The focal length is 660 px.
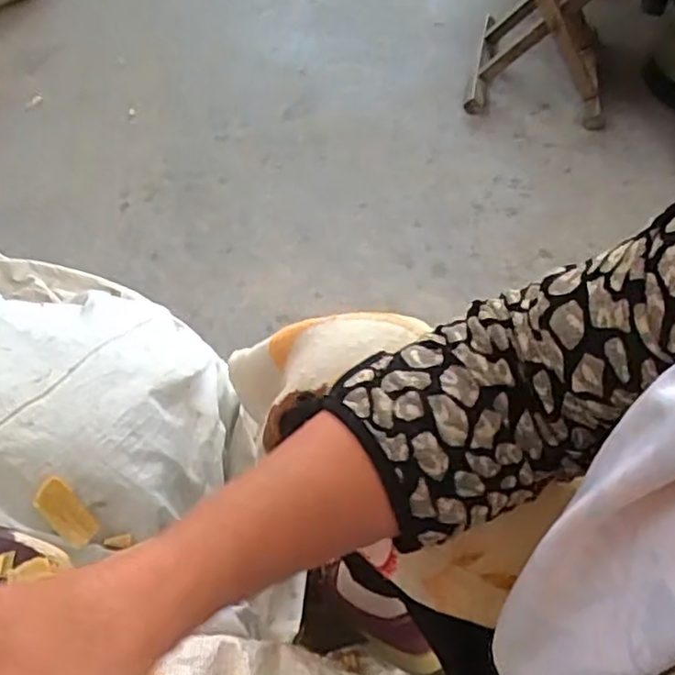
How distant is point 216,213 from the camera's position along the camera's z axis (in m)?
1.187

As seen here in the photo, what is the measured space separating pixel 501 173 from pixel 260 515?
1.143m

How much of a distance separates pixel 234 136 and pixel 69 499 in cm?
98.4

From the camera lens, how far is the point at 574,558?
0.903ft

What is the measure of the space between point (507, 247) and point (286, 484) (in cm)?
98.0

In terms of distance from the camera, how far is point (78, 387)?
59.0 cm

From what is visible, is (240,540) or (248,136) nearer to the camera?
(240,540)

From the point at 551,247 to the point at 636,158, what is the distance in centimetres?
31.8

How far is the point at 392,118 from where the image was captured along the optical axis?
4.758 feet

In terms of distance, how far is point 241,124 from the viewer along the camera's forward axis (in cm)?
135.5

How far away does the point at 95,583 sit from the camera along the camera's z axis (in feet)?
0.801

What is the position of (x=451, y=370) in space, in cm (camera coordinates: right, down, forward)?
(5.3, 1.5, 31.0)

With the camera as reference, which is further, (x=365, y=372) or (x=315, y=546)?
(x=365, y=372)

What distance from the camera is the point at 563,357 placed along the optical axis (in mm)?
290

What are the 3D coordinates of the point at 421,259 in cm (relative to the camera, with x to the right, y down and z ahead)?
(14.3, -13.5, 113.8)

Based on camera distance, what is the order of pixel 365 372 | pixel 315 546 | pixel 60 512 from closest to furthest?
pixel 315 546 < pixel 365 372 < pixel 60 512

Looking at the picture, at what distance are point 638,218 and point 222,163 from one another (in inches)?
32.19

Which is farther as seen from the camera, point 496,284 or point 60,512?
point 496,284

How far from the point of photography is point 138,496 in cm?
56.6

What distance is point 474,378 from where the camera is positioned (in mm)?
309

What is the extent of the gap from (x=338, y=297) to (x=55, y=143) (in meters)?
0.654

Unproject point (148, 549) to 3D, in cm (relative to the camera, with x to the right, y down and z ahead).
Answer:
(-7.4, 8.3, 25.6)

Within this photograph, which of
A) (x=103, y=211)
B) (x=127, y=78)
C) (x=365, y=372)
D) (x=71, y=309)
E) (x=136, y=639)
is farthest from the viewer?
(x=127, y=78)
